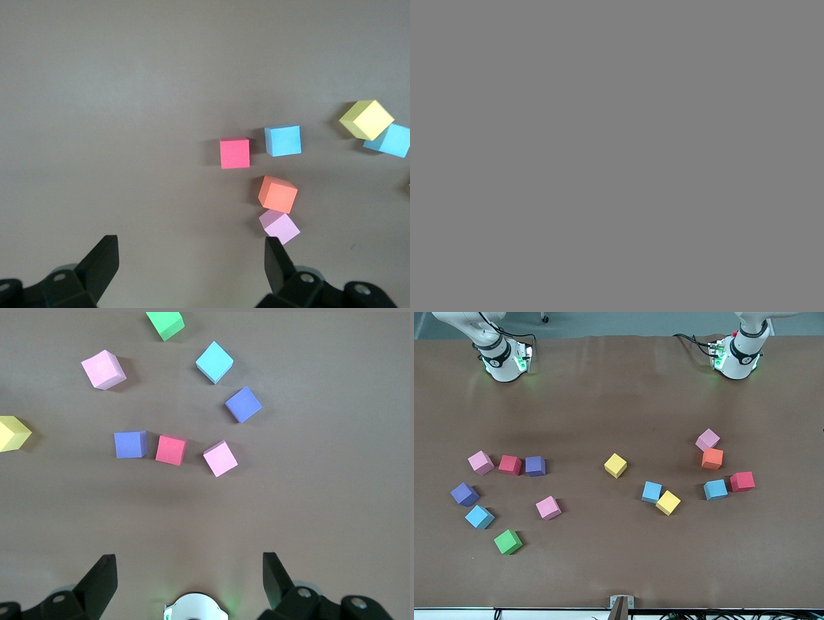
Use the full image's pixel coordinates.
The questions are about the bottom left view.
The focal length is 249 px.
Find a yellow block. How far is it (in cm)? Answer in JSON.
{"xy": [13, 433], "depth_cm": 58.5}
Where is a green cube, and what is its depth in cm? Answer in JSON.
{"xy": [166, 324], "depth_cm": 52.7}
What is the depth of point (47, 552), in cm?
71.0
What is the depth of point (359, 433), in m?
0.62
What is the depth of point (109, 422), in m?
0.63
